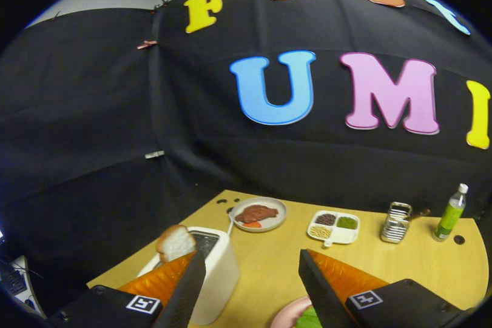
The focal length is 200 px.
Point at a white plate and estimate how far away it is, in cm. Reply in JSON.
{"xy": [270, 223], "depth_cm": 65.8}
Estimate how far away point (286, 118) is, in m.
0.698
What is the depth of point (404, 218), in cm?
45.1
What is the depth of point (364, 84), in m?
0.516
